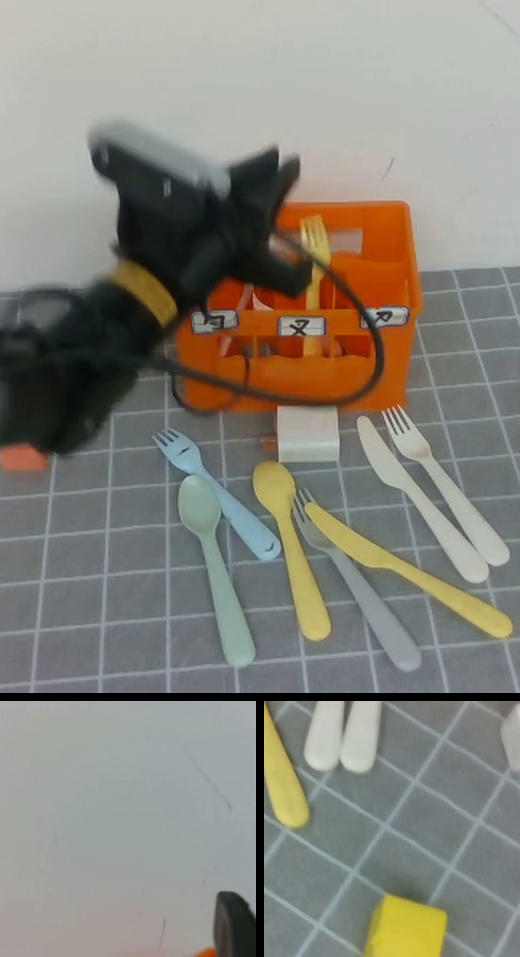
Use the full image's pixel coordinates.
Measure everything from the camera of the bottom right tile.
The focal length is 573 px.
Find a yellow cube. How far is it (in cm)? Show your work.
Location: (406, 938)
Edge pixels: (368, 931), (441, 949)
Size in pixels = √((441 - 368)² + (949 - 931)²) = 75 px
True size ≈ 4.1 cm
Depth = focal length · true size / size in pixels = 573 · 4.1 / 75 = 31.3 cm
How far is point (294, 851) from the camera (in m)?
0.351
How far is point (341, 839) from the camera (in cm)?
35.9
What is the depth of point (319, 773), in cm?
37.0
